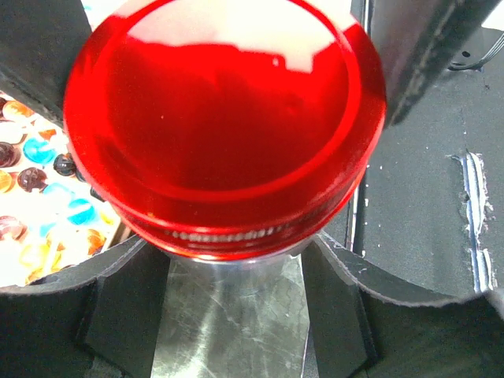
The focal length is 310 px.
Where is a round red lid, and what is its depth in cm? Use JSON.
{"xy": [224, 120], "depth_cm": 5.6}
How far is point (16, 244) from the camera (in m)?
0.160
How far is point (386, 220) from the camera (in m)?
0.176
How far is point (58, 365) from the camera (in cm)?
6.3
